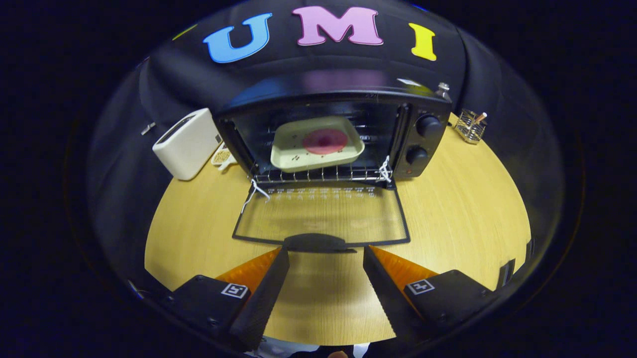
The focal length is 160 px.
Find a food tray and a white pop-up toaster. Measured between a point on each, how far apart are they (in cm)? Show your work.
Food tray: at (292, 159), depth ≈ 25.9 cm
White pop-up toaster: at (186, 144), depth ≈ 32.1 cm
Offset in the image plane ≈ 34.1 cm
Depth offset = 32.1 − 25.9 = 6.2 cm
Distance = √(offset in the image plane² + depth offset²) = √(34.1² + 6.2²) = 34.7 cm
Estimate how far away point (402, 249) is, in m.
0.219
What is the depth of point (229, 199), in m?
0.318
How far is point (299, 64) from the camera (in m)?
0.483
